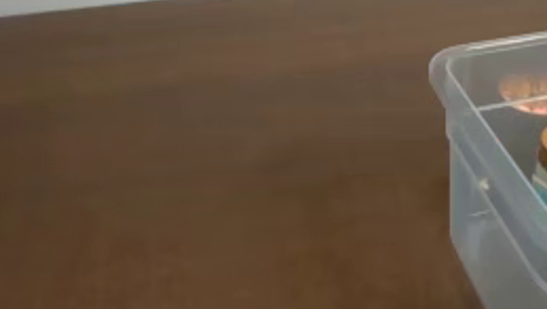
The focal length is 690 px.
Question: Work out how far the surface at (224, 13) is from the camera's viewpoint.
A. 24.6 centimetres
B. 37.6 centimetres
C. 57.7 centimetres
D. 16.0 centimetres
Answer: C. 57.7 centimetres

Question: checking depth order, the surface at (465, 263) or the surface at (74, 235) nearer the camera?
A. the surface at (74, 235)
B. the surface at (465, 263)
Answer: B. the surface at (465, 263)

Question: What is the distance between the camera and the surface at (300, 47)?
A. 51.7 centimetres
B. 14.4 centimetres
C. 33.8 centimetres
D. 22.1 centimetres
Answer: A. 51.7 centimetres

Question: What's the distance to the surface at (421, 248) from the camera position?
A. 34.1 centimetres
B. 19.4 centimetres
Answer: A. 34.1 centimetres

